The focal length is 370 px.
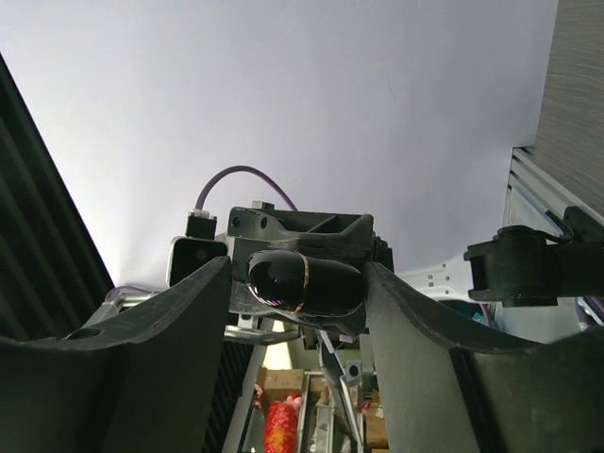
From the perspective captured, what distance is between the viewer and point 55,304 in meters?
2.21

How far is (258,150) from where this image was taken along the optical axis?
28.24 inches

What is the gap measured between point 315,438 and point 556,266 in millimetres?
3878

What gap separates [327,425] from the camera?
3751 mm

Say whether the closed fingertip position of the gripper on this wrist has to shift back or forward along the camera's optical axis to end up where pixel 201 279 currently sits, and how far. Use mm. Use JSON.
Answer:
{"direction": "back", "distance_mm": 35}

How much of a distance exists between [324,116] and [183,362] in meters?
0.63

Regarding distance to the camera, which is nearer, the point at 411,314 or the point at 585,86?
the point at 411,314

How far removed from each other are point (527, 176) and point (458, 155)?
12.1cm

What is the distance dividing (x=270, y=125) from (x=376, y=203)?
260mm

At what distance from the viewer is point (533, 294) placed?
15.22 inches

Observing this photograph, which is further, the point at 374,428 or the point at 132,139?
the point at 374,428

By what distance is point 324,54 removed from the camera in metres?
0.62

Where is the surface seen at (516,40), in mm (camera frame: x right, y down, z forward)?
(340, -296, 582)

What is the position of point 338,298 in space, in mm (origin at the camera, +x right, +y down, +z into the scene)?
(13, 27, 137)

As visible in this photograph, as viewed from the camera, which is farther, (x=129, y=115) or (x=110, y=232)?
(x=110, y=232)

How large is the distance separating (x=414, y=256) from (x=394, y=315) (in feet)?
2.42

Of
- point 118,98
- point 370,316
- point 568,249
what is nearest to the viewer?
point 370,316

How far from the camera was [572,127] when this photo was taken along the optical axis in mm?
478

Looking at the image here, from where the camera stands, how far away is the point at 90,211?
0.83 meters

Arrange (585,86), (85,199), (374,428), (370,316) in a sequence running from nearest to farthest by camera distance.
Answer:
(370,316), (585,86), (85,199), (374,428)

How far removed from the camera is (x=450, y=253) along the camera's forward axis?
2.588 ft

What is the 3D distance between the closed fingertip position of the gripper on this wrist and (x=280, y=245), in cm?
5.0

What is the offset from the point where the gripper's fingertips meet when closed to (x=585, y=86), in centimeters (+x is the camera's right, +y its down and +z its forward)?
(34.6, -18.8, 29.5)

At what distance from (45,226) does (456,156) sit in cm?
234.9

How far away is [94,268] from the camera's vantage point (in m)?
2.54

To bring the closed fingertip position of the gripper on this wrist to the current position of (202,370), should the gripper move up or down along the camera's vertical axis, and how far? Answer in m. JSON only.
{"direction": "down", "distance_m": 0.023}

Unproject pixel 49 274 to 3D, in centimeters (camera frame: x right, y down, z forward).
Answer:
(-150.9, 28.6, 217.3)
